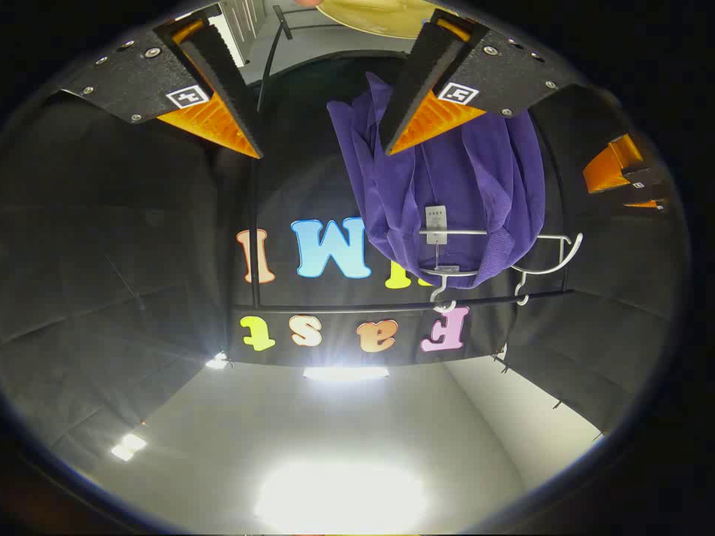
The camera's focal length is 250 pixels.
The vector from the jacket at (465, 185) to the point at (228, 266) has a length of 1.10 m.
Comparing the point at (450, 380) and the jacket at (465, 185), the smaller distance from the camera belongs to the jacket at (465, 185).
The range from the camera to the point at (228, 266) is 1.08 m.
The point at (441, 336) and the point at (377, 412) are 1.54 m apart.
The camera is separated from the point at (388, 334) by 1.25 m.
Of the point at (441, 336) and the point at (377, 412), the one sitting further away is the point at (377, 412).
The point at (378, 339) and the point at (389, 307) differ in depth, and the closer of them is the point at (389, 307).
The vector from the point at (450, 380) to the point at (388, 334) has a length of 2.09 m.
